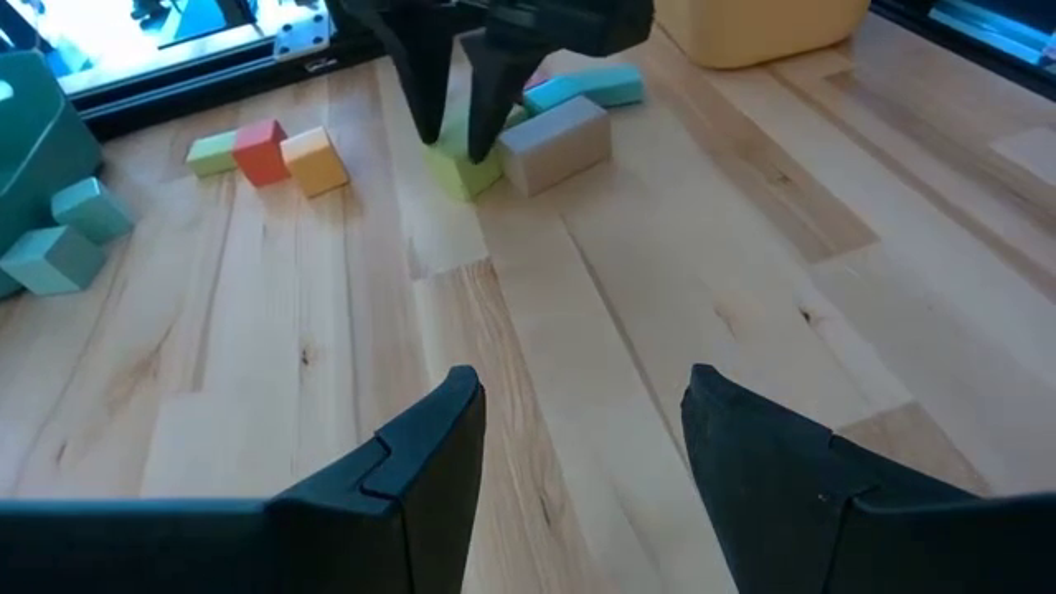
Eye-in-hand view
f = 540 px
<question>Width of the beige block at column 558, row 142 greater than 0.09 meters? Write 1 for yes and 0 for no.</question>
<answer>0</answer>
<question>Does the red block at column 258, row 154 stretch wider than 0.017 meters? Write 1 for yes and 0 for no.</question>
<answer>1</answer>
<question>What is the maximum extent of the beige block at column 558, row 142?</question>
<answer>0.066 meters</answer>
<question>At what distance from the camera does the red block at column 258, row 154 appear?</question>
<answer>0.357 meters</answer>
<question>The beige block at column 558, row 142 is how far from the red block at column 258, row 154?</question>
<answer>0.207 meters</answer>
